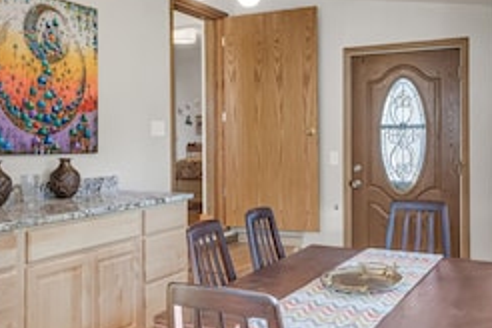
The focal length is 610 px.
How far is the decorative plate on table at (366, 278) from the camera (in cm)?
227.7
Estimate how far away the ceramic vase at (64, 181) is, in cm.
344.5
